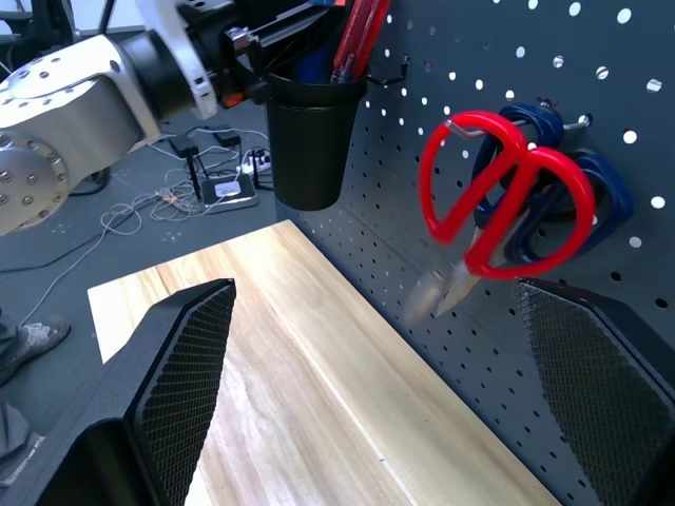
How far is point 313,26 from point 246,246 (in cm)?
40.0

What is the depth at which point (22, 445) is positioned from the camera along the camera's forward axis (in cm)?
91.0

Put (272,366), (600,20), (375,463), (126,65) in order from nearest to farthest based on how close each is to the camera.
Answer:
(600,20)
(126,65)
(375,463)
(272,366)

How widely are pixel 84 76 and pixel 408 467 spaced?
1.210ft

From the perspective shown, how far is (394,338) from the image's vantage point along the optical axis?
18.54 inches

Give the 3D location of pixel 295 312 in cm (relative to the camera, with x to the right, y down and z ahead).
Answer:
(-4.3, 7.4, 50.6)

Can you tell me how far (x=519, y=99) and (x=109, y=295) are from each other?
0.505 meters

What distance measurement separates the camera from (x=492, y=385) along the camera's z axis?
361 mm

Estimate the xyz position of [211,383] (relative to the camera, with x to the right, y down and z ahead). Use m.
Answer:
(-0.025, 0.027, 0.086)

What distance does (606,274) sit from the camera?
0.215 m

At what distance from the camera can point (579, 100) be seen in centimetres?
20.0

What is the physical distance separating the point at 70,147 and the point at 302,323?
1.071 ft

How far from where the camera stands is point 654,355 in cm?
6.6

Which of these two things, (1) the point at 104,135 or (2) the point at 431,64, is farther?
(2) the point at 431,64

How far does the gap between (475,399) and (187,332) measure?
0.376 m

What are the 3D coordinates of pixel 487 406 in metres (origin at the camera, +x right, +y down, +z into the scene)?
(0.142, 0.141, 0.376)

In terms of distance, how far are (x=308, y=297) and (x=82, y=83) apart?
361 millimetres

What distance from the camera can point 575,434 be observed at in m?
0.080

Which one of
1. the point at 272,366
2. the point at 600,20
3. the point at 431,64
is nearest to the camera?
the point at 600,20

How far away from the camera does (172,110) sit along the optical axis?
0.242 meters

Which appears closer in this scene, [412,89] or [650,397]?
[650,397]

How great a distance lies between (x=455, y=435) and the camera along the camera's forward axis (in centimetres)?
38.1

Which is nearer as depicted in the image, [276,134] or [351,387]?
[276,134]
